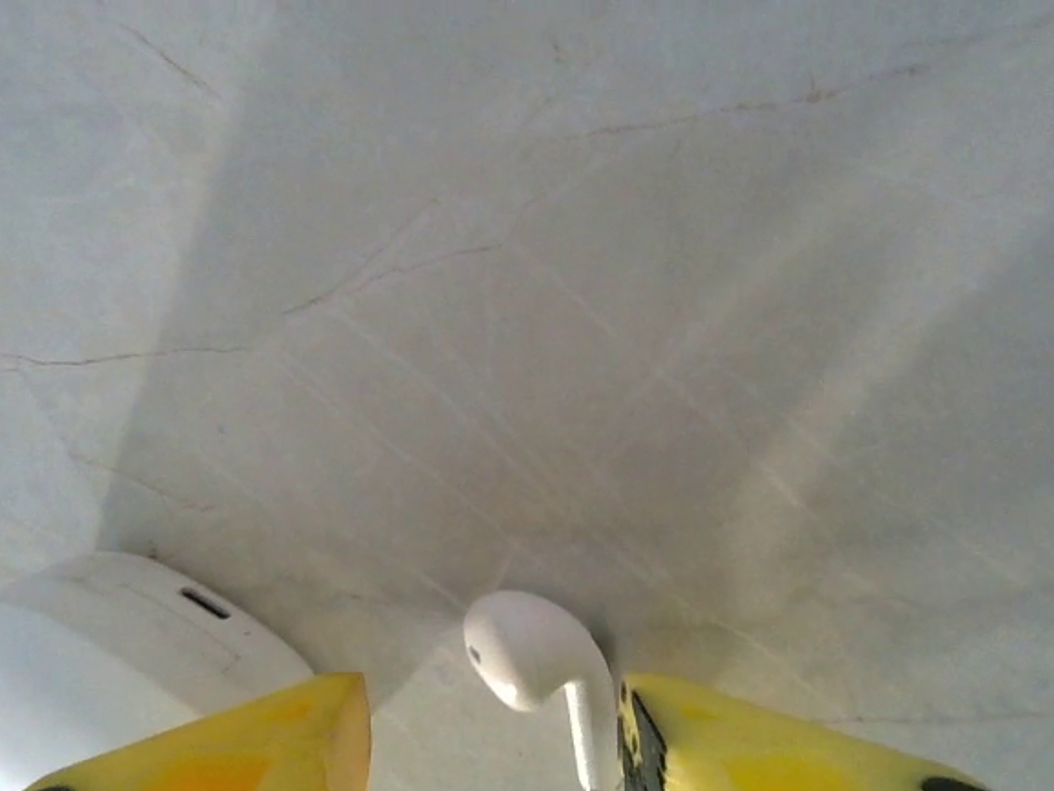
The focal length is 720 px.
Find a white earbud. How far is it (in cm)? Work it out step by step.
Position in the image: (528, 647)
Edges: (529, 709), (596, 647)
Size in the image = √((596 - 529)² + (709 - 647)²) = 91 px
True size ≈ 1.2 cm
Depth = focal length · true size / size in the image = 720 · 1.2 / 91 = 9.5 cm
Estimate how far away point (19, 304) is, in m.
0.11
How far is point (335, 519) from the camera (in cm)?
10.6
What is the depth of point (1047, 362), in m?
0.07
